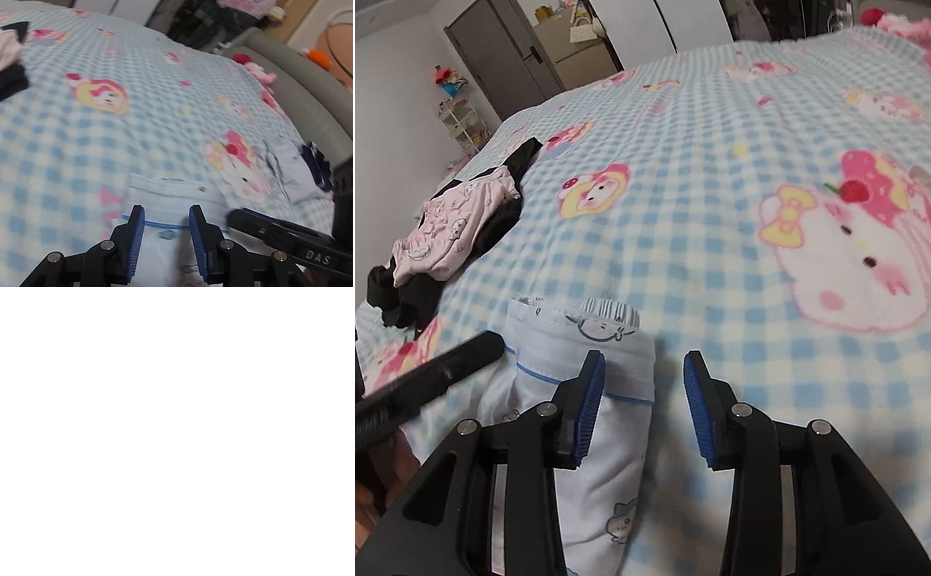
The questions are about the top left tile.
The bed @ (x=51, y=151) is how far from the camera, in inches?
6.0
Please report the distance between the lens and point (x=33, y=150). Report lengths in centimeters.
13.9
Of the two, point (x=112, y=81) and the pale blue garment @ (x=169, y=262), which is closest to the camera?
pale blue garment @ (x=169, y=262)
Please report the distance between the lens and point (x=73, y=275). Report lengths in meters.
0.052
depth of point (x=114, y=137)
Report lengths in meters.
0.204
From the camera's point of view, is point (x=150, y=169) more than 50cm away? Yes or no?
No
